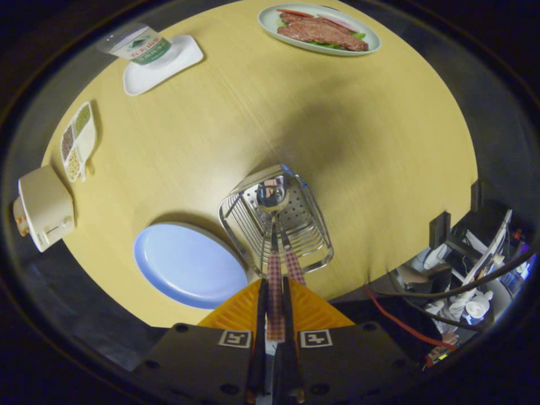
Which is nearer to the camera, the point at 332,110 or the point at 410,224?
the point at 332,110

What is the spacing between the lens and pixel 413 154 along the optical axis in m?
0.227

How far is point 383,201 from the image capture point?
0.255 metres

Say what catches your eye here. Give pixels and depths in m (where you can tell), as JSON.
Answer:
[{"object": "fork", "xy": [296, 266]}, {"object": "bench", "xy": [366, 141], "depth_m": 0.223}, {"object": "wire cutlery holder", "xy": [275, 225]}, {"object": "spoon", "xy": [273, 194], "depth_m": 0.235}]

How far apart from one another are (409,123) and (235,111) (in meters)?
0.271

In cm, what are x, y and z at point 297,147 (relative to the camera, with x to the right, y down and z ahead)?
(3.4, -8.2, 22.7)

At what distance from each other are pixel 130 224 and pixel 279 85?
0.350 meters

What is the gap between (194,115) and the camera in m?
0.210

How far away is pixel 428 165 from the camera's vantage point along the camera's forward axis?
23.1cm

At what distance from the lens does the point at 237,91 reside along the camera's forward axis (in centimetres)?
20.1

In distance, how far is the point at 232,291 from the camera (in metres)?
0.291

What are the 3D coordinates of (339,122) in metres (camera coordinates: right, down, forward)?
(0.092, -0.125, 0.215)

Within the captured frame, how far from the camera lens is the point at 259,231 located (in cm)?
26.3

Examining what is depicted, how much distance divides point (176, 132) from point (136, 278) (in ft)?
1.220

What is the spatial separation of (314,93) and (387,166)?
0.162 metres

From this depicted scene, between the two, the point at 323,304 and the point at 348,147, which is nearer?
the point at 323,304

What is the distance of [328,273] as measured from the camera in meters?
0.296

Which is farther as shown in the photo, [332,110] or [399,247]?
[399,247]
